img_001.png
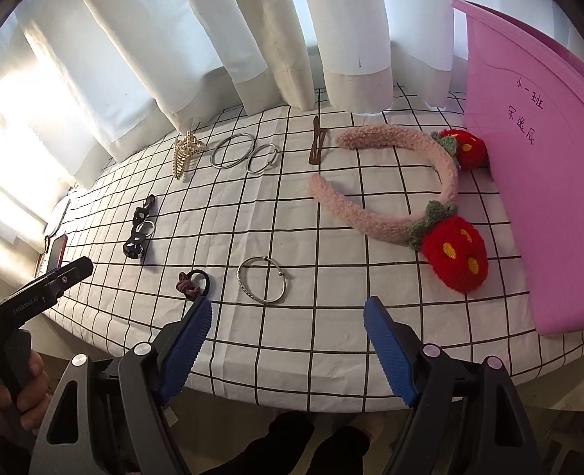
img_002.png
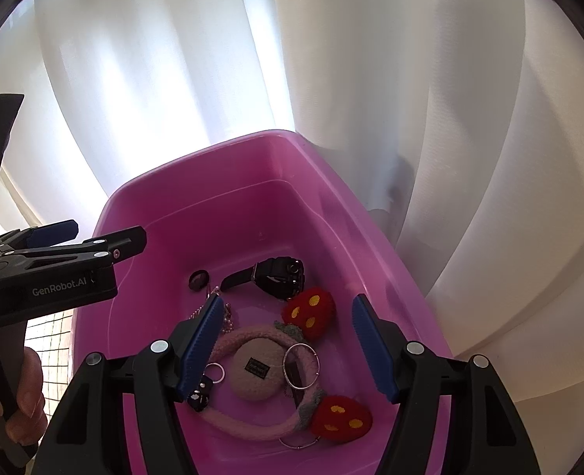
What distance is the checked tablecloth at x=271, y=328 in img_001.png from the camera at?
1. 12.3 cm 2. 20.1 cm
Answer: 2.
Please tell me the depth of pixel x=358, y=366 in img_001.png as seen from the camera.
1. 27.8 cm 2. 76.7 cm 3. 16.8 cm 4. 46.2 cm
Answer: 3.
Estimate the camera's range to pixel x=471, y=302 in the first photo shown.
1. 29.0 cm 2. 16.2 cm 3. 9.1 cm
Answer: 2.
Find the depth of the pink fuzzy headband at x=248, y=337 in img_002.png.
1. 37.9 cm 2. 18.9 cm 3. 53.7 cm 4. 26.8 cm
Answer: 4.
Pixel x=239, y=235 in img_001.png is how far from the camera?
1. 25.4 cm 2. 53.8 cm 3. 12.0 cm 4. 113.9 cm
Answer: 1.
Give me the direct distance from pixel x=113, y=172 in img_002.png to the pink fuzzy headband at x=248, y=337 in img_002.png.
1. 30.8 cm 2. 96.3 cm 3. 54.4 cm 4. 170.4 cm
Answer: 1.
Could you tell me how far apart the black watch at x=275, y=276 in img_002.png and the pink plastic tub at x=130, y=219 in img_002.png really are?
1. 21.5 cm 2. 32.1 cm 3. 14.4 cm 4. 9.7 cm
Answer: 1.
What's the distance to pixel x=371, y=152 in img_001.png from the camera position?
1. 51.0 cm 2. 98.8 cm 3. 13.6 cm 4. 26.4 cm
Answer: 4.
